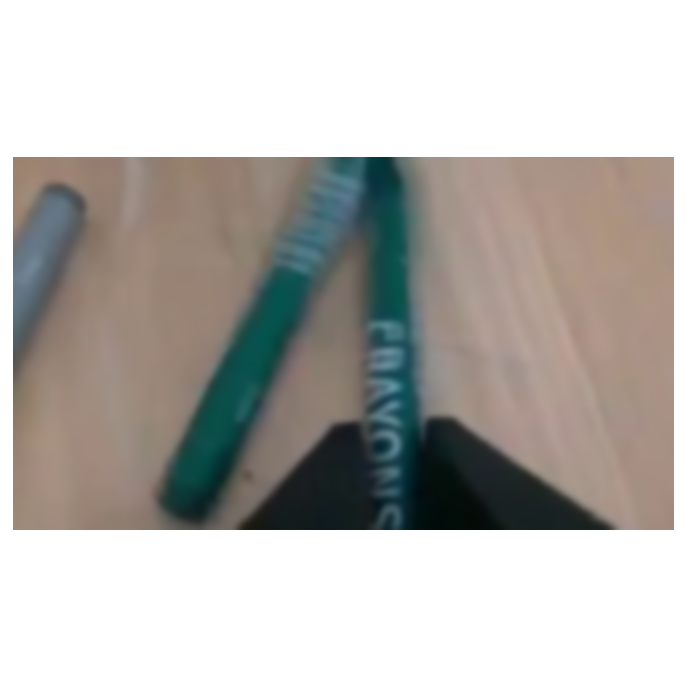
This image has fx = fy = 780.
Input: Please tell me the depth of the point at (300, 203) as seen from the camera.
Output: It's about 4.3 in away.
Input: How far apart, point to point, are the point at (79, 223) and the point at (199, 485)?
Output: Best guess: 1.6 in.
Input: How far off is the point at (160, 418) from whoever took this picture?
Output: Estimated at 3.7 in.
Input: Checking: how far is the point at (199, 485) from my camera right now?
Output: I'd say 3.5 in.
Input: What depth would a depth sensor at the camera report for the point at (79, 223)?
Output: It's roughly 4.1 in from the lens.
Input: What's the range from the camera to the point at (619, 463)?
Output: The point at (619, 463) sits about 3.8 in away.
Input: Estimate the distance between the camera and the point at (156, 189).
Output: Its depth is about 4.3 in.
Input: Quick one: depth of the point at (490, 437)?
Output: Somewhere near 3.8 in.
